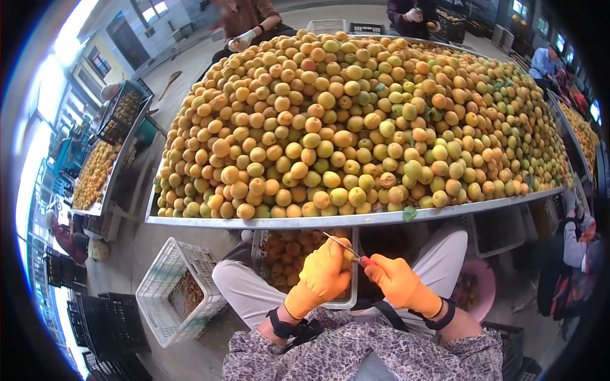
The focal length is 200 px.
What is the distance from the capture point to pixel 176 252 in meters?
0.731

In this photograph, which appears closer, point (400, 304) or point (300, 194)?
point (400, 304)

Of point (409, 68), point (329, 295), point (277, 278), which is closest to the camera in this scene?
point (329, 295)

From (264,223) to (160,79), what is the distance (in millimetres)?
3176

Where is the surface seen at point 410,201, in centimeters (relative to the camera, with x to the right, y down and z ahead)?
(26.2, 3.0, 47.6)

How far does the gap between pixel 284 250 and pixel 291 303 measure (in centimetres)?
39.2

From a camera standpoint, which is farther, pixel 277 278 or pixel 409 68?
pixel 277 278

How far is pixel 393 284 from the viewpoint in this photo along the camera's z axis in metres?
0.257

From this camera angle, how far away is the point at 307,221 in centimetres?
45.4

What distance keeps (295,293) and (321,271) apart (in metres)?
0.068

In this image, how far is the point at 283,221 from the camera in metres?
0.464

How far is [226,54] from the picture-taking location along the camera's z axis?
931 millimetres

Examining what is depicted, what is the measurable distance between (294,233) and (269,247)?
0.349 feet

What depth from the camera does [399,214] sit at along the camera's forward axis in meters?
0.429

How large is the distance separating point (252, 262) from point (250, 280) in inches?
6.02

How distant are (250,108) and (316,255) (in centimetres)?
47.0

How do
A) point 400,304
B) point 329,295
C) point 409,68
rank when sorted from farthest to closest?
1. point 409,68
2. point 329,295
3. point 400,304

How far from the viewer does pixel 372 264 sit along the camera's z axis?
28.9 cm

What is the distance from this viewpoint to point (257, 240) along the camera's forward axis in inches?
25.30

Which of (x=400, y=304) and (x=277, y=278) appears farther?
(x=277, y=278)

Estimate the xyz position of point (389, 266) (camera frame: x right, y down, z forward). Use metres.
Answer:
(0.123, 0.121, 0.277)

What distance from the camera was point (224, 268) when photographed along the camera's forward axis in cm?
46.1

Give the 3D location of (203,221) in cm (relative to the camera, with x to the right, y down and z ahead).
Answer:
(-31.5, 9.1, 49.3)
